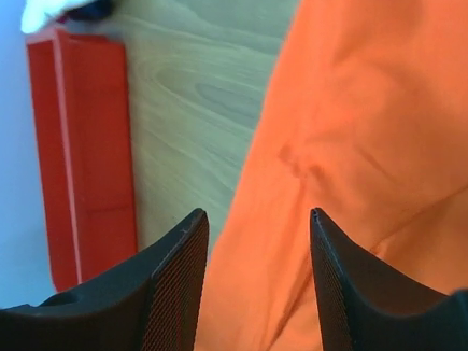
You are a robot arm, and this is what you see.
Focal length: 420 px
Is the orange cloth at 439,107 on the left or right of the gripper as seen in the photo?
right
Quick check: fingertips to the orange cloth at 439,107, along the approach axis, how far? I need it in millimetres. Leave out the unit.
46
